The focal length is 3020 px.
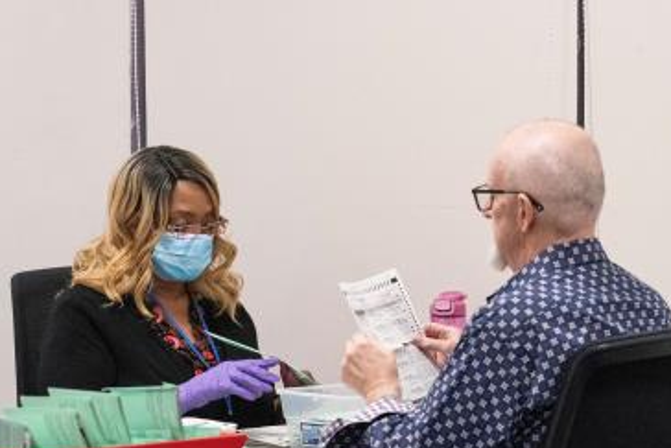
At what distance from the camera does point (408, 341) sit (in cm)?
552

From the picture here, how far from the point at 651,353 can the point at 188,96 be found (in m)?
4.26

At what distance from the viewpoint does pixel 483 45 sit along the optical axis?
7.29 m

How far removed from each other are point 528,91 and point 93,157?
2065mm

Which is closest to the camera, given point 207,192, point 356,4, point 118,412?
point 118,412

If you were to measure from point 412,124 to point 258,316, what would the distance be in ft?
3.16

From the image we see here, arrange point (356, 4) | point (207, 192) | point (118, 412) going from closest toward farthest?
point (118, 412)
point (207, 192)
point (356, 4)

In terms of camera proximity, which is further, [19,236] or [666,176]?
[19,236]

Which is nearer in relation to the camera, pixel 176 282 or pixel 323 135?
pixel 176 282

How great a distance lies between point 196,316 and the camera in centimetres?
669

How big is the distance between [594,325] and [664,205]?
212 cm

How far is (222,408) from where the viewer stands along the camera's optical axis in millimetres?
6523

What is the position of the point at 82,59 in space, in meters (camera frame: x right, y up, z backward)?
(-0.74, 0.48, -8.86)

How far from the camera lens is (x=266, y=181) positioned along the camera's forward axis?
8.23m

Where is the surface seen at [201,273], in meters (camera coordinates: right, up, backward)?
(-0.29, -0.11, -6.60)

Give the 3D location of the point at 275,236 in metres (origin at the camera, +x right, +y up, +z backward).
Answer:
(-0.16, -0.04, -8.21)

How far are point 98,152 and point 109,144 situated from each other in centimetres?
4

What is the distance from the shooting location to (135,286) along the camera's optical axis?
6.43 metres

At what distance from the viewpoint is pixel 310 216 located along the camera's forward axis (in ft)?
26.4

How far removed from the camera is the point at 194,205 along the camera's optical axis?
6550 millimetres

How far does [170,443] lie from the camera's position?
4.27 metres

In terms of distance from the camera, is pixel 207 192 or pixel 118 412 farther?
pixel 207 192

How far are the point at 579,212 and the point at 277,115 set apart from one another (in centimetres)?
323
